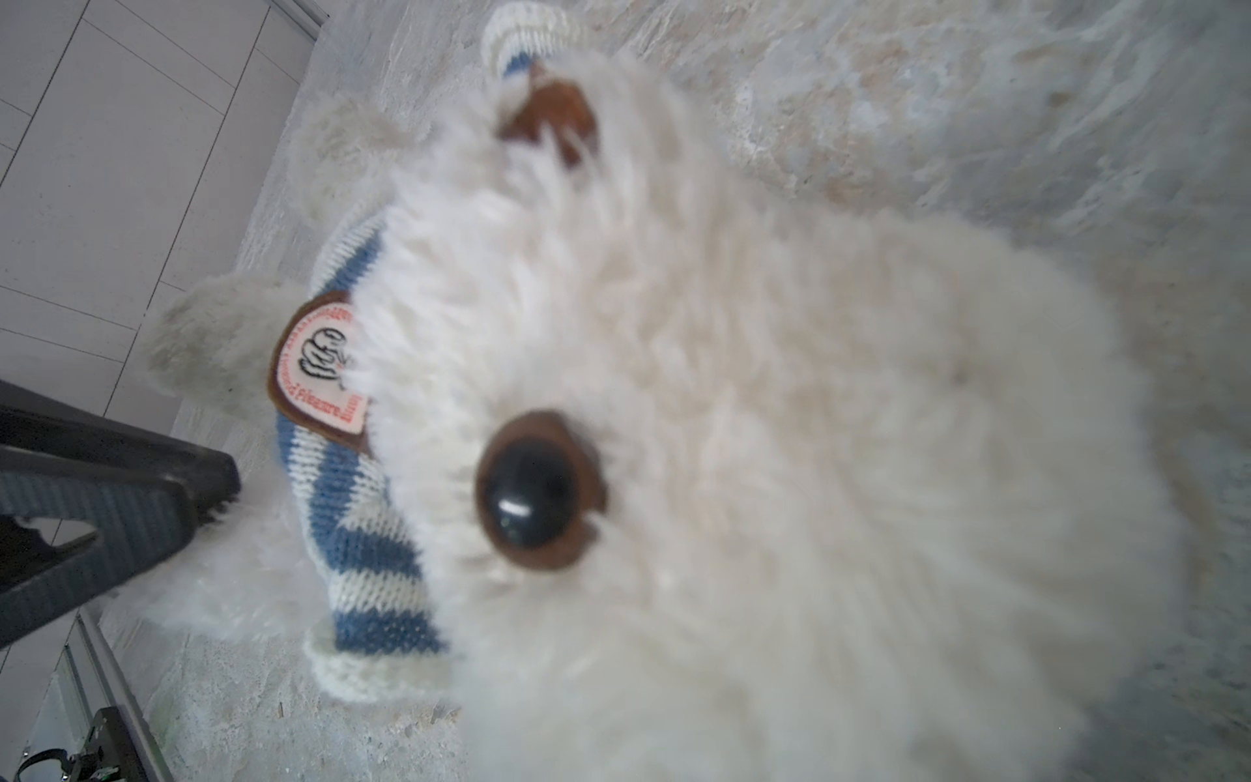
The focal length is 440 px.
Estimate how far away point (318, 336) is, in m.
0.11
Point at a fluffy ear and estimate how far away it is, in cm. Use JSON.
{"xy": [232, 558], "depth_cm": 12.0}
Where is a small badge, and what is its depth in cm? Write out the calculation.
Position in the image: (310, 395)
Edges: (303, 306), (324, 435)
Span in the image = √((324 - 303)² + (435 - 306)²) = 131 px
Real span ≈ 3.3 cm
Depth = focal length × real span / span in the image = 440 × 3.3 / 131 = 11.1 cm
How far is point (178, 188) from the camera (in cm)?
52.6
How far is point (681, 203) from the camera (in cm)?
6.0
